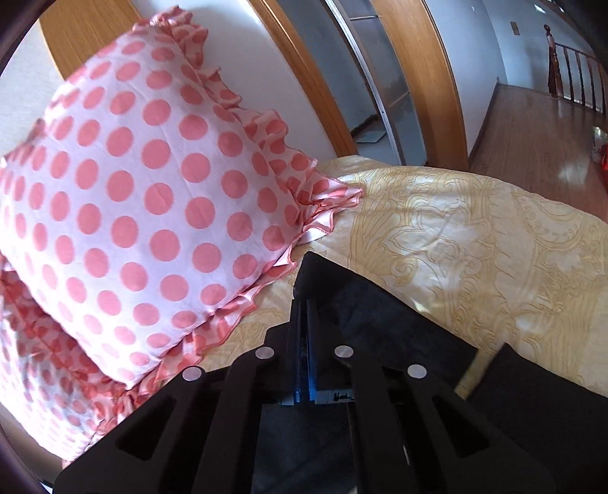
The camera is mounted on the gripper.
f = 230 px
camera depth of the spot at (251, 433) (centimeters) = 4.8
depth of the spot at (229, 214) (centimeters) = 21.6
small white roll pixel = not in view
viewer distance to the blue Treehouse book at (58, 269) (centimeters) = not visible
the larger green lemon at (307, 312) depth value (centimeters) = can't see any larger green lemon
